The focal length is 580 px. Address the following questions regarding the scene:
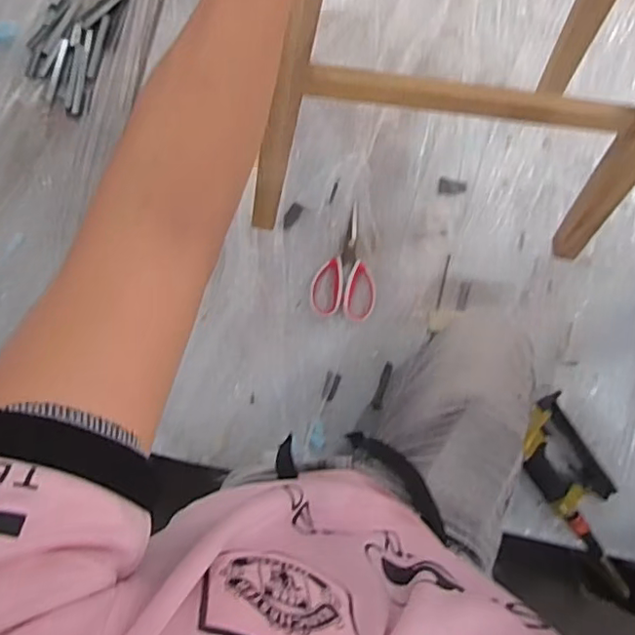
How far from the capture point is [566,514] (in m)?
0.888

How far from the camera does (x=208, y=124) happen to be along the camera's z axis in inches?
12.23

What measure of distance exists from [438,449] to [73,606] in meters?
0.546

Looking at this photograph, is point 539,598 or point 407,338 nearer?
point 407,338

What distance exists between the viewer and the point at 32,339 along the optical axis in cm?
25.8

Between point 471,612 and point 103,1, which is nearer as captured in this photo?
point 471,612

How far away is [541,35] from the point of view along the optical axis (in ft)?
3.111

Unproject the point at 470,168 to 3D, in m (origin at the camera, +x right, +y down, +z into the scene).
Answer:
(0.246, -0.240, 0.935)

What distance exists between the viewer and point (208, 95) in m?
0.313

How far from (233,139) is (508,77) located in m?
0.767

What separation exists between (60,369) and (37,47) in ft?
2.687

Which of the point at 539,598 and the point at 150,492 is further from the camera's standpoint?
the point at 539,598

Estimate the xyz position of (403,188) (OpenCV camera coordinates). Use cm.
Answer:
(13.6, -20.4, 91.9)

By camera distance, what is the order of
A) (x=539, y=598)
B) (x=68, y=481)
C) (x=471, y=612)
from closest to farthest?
(x=68, y=481), (x=471, y=612), (x=539, y=598)

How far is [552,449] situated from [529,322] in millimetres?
203

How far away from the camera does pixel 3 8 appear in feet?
2.827

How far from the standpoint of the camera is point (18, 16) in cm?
86.7

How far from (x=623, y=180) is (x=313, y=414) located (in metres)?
0.516

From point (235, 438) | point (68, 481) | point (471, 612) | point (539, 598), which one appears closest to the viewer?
point (68, 481)

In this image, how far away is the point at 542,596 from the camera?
1.502m

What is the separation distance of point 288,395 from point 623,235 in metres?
0.602

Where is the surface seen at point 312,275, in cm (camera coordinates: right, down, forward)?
(-0.8, -6.5, 89.5)

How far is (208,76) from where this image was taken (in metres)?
0.316
